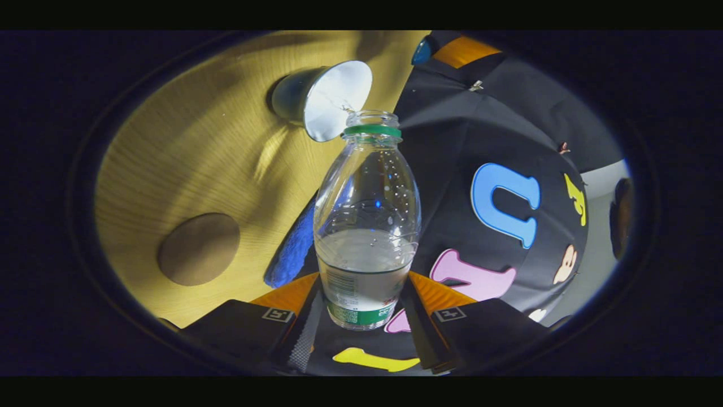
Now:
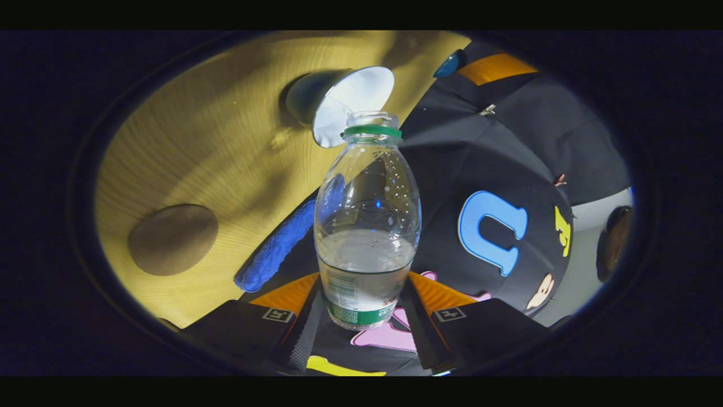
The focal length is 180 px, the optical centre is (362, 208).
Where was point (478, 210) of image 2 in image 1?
[489, 182]
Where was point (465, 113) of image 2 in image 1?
[455, 90]
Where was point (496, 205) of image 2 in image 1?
[505, 176]
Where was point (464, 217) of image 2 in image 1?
[475, 190]
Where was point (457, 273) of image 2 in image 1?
[479, 249]
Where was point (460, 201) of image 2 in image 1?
[468, 175]
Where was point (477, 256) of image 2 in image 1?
[495, 229]
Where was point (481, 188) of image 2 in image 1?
[488, 160]
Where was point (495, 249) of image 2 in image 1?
[512, 221]
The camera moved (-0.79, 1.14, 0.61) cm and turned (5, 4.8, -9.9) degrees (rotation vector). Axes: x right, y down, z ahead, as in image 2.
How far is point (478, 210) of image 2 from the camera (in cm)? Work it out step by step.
In image 1: (489, 182)
Lens distortion: too large to triangulate
Depth by eye: about 51.6 cm
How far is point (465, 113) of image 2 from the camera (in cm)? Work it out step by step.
In image 1: (455, 90)
Lens distortion: too large to triangulate
Depth by eye: about 49.1 cm
